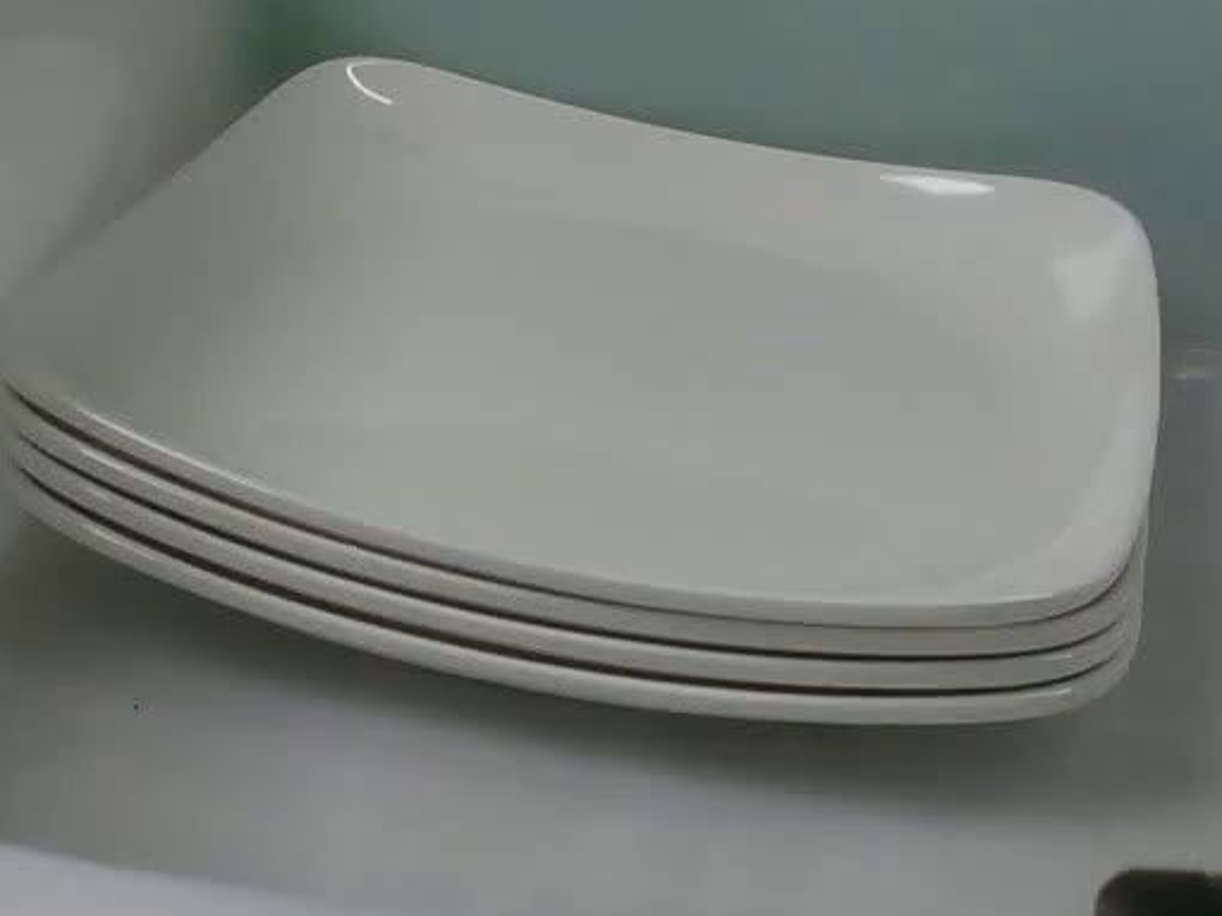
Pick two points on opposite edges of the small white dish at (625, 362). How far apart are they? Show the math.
Actual size ≈ 24.4 cm
Opposite edges: (78, 253), (1151, 451)
Apparent size = sqrt((1151 - 78)^2 + (451 - 253)^2) = 1091 px
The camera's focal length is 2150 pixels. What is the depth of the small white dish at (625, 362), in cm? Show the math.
Distance from the camera = focal length * actual size / apparent size = 2150 * 24.4 / 1091 = 48.1 cm
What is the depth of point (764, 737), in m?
0.426
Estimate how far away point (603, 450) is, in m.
0.473
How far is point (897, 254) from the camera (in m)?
0.553
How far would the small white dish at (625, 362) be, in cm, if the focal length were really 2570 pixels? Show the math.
Distance from the camera = focal length * actual size / apparent size = 2570 * 24.4 / 1091 = 57.5 cm
